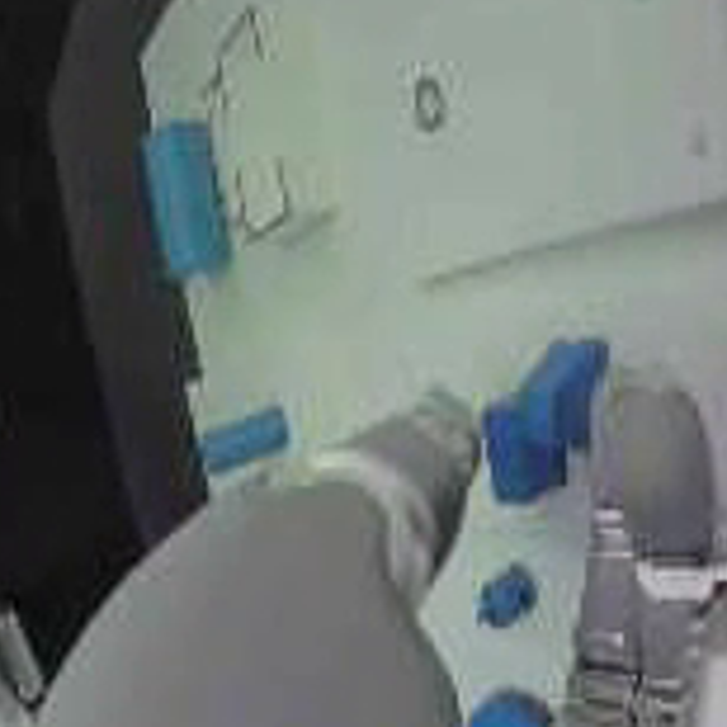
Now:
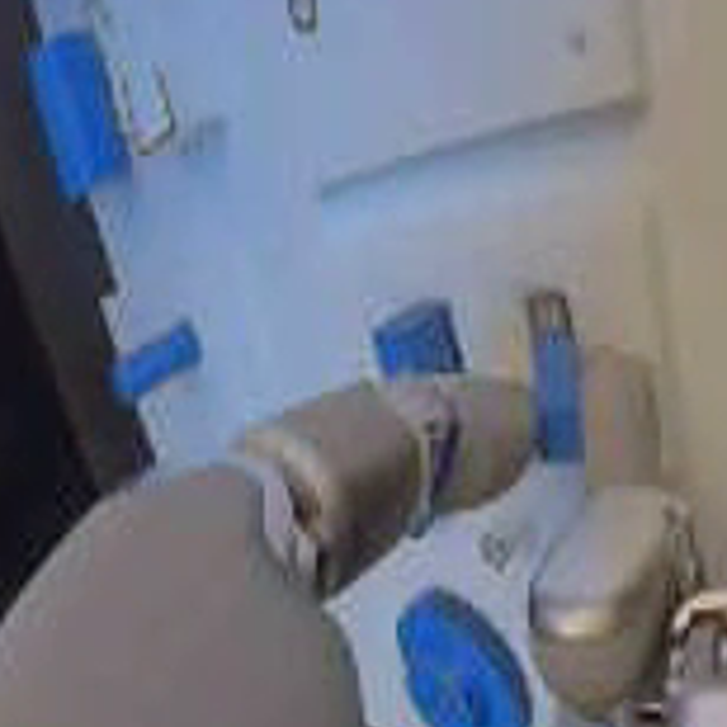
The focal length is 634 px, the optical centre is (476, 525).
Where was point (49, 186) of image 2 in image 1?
[144, 271]
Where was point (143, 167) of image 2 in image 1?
[246, 255]
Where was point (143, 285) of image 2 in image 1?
[232, 371]
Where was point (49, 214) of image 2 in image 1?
[138, 302]
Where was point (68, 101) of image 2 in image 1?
[180, 181]
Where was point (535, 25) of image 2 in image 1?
[657, 128]
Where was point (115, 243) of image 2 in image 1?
[204, 331]
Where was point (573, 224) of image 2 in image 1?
[684, 314]
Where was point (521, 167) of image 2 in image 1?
[634, 263]
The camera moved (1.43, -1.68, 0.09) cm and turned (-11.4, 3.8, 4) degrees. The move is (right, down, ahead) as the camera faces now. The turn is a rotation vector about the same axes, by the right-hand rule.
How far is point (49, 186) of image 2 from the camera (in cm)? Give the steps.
Match in image 1: (144, 271)
Lens distortion: too large to triangulate
Depth by eye ≈ 35.4 cm
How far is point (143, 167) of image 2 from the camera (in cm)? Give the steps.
Match in image 1: (246, 255)
Lens distortion: too large to triangulate
Depth by eye ≈ 24.2 cm
